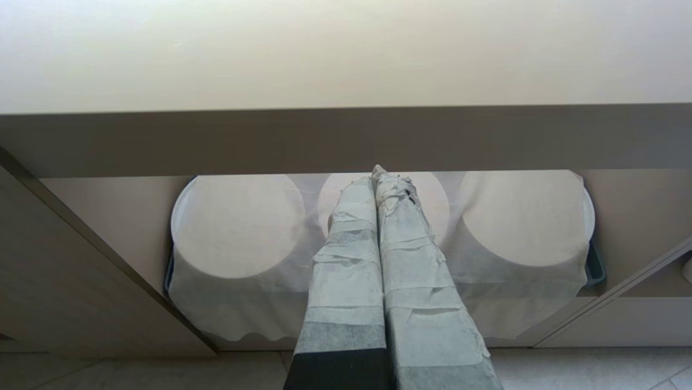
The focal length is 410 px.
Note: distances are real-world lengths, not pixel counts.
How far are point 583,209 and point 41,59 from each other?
0.81 metres

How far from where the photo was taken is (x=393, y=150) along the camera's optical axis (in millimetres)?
376

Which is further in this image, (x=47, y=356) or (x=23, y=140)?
(x=47, y=356)

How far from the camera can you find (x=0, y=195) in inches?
16.18

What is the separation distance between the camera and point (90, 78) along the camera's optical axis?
34.1 cm

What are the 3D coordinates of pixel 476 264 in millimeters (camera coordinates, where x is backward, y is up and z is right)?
(-709, -122, 225)

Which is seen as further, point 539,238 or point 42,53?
point 539,238

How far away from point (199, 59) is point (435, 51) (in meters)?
0.20

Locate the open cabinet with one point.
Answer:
[57,253]

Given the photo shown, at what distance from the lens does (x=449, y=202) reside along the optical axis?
75.6cm

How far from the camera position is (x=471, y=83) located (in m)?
0.34

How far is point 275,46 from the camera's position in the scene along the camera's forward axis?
36.4 centimetres

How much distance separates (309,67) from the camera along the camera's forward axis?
0.35 metres

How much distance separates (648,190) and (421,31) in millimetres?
498

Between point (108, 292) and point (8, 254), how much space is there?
0.520ft

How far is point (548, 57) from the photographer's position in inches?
14.10

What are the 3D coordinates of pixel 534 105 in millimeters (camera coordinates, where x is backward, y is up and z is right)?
(-329, 70, 149)

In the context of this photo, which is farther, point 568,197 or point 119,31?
point 568,197
